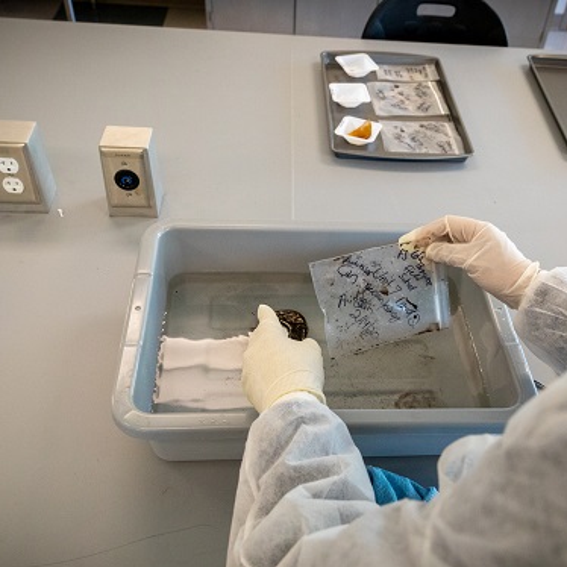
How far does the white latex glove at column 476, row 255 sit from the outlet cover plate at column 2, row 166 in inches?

roughly 25.0 inches

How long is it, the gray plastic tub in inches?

Somewhere around 19.7 inches.

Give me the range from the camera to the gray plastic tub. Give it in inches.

Roughly 34.3 inches from the viewpoint.

